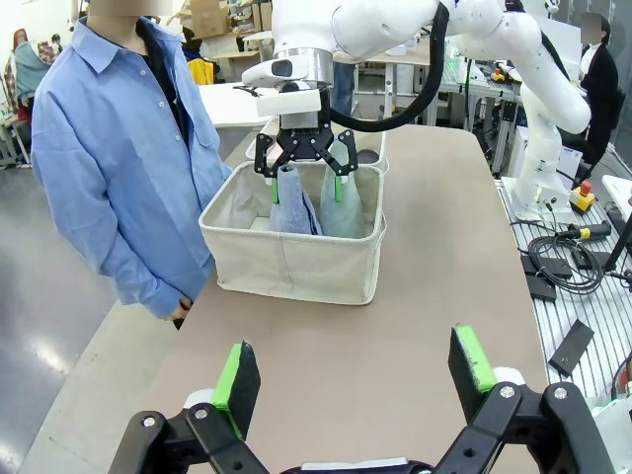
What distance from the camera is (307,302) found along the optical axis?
59.4 cm

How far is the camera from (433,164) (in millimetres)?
924

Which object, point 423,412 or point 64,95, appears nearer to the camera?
point 423,412

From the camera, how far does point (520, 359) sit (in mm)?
475

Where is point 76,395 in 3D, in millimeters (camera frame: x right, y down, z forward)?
(-1138, 734, 1329)

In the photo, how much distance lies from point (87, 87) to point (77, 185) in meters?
0.179

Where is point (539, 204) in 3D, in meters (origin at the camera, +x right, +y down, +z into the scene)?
(0.685, -0.112, 0.940)

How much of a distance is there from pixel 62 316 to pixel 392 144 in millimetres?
1997

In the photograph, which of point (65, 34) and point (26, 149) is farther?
point (26, 149)

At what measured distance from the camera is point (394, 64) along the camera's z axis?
215.0 cm

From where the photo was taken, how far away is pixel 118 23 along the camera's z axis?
0.520 m

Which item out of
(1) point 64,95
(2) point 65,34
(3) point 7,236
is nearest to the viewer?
(1) point 64,95

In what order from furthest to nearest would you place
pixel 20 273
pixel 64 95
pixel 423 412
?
pixel 20 273, pixel 64 95, pixel 423 412

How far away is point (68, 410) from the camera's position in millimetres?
1260

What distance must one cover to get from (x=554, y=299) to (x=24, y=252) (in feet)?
10.683

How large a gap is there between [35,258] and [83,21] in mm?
2405

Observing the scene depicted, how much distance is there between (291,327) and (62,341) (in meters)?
1.755

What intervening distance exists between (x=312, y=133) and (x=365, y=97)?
13.389ft

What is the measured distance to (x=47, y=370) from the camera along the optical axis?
56.31 inches

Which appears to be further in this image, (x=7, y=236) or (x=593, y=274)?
(x=7, y=236)

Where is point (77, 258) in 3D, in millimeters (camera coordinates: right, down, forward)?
(-1661, 116, 2126)

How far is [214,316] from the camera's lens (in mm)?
576

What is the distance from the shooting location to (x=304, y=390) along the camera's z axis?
0.474 metres
